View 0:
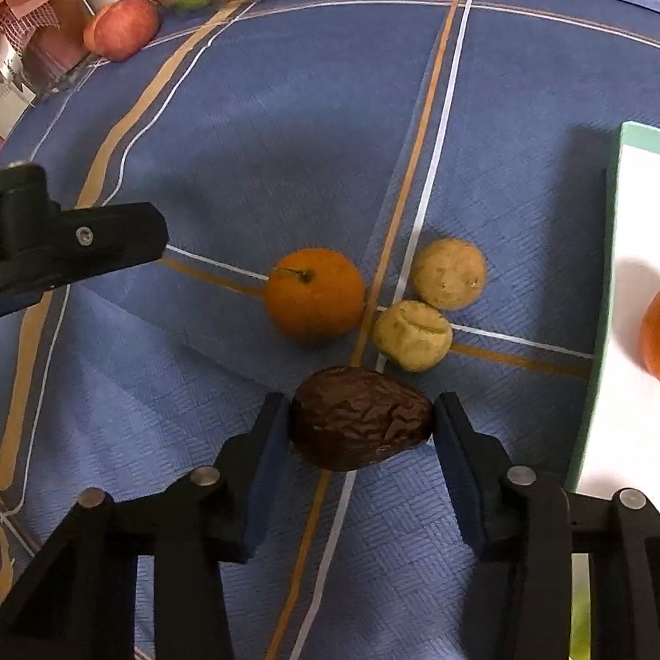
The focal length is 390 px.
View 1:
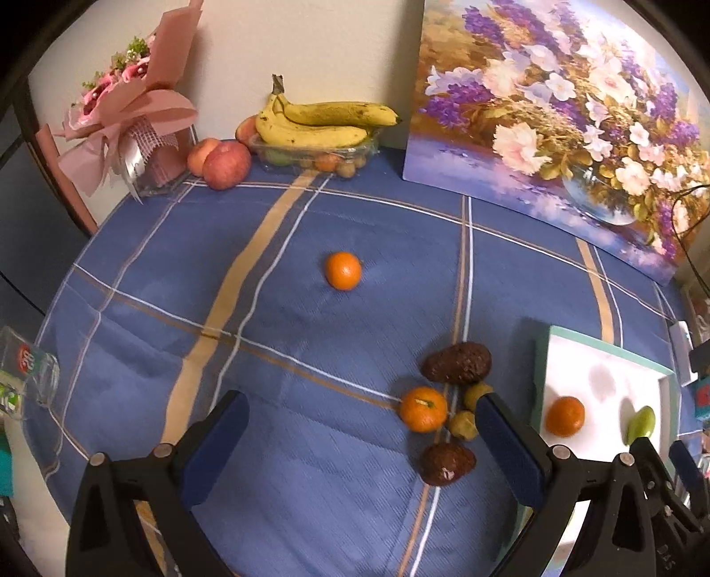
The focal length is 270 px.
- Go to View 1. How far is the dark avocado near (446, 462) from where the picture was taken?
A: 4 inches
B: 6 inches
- B
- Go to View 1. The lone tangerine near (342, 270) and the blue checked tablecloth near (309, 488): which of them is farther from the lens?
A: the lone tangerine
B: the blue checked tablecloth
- A
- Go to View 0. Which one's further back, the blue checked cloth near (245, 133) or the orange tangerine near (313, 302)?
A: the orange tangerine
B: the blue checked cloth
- B
